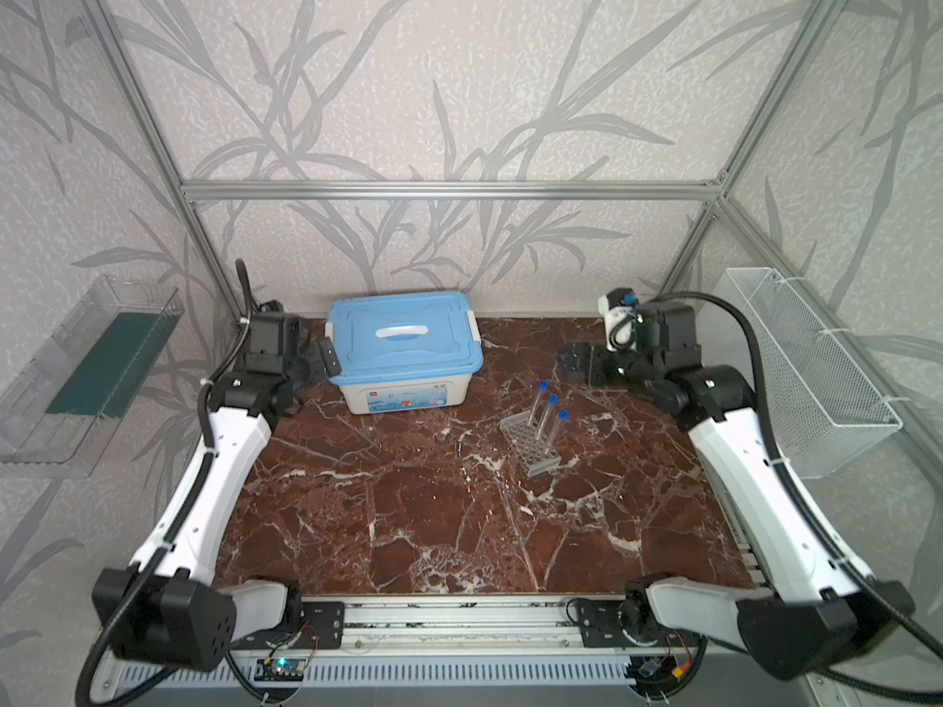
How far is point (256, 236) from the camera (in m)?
1.08
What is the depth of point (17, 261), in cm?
61.1
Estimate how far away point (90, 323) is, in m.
0.74
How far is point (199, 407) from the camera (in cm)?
50.1
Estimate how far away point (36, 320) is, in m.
0.63
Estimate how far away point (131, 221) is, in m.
0.84
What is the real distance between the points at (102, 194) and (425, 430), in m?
0.77
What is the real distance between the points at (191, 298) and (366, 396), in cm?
50.3
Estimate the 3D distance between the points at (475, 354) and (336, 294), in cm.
49.6
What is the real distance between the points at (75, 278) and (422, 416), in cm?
70.1
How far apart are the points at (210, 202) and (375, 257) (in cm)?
40.1
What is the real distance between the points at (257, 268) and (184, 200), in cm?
24.4
